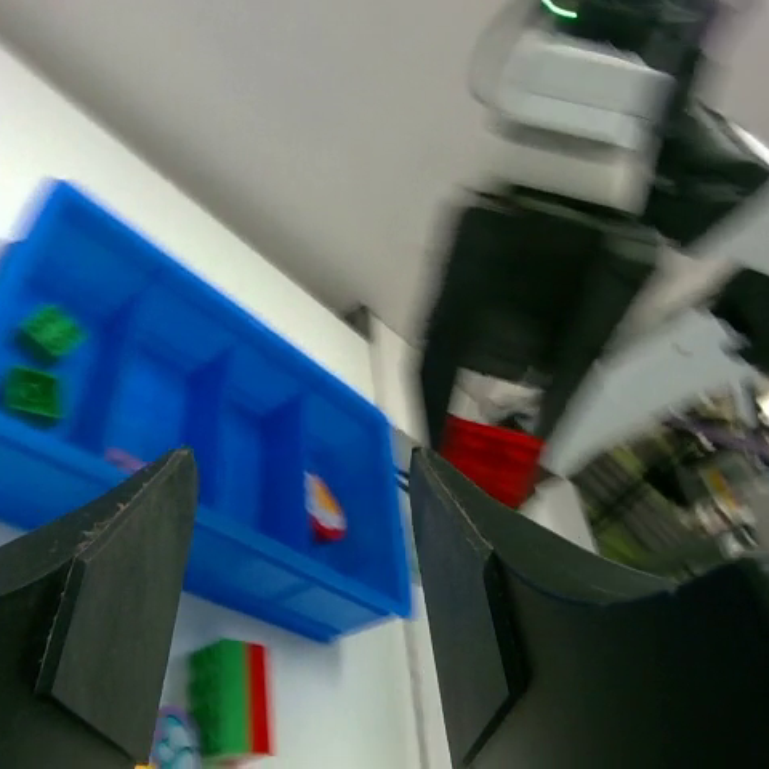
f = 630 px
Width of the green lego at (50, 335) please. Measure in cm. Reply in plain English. It measures about 3.3 cm.
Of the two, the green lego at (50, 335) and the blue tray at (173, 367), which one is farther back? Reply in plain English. The blue tray, I'd say.
